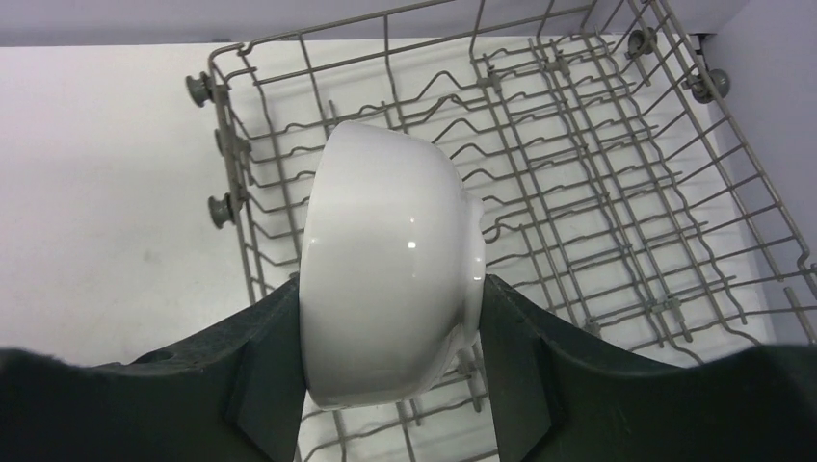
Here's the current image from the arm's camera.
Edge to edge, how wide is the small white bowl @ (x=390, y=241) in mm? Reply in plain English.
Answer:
56 mm, roughly.
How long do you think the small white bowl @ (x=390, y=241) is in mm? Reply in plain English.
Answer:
I'd guess 87 mm.
